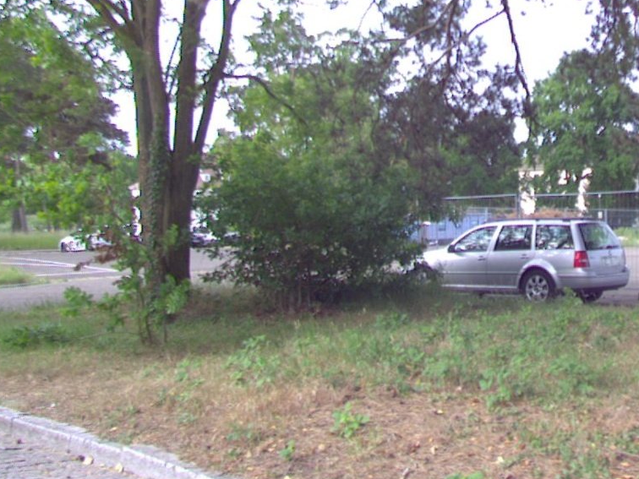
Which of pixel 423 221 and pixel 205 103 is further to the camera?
pixel 205 103

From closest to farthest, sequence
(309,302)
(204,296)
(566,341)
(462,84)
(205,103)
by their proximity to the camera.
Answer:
1. (566,341)
2. (462,84)
3. (309,302)
4. (204,296)
5. (205,103)

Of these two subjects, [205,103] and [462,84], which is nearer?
[462,84]

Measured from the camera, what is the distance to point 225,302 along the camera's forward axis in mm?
13234

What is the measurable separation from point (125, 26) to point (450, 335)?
617cm

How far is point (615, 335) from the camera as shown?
8.00 meters

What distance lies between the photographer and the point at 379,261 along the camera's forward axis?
1226cm

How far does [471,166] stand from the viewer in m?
12.6

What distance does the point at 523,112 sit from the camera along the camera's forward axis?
12113 mm

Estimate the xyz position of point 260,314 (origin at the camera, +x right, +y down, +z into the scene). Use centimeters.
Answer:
(-80, 107, 1288)

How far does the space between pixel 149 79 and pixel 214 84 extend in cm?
148

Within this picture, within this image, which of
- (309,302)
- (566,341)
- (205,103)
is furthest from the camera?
(205,103)

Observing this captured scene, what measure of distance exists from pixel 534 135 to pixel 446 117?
188 cm

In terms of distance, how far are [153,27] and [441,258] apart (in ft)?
21.3

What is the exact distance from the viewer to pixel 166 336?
34.8ft

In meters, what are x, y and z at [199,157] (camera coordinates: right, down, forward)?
(-1.46, -1.01, 11.17)

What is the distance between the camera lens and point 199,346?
32.1 feet

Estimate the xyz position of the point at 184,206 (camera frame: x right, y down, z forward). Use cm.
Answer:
(-184, -46, 1263)

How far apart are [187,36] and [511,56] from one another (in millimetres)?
4191

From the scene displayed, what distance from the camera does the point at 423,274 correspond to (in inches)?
548

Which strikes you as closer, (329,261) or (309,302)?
(309,302)

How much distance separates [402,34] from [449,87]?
1.31m

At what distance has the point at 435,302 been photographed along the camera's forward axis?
1232 cm
